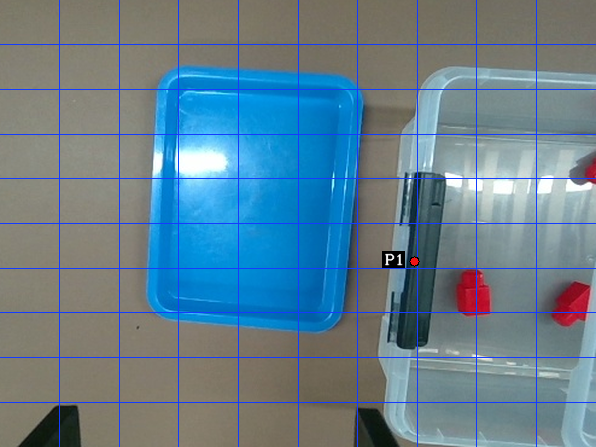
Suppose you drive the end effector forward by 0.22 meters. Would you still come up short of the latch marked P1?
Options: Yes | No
Yes
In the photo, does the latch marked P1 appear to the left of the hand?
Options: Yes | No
No
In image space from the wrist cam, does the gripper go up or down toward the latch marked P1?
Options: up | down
up
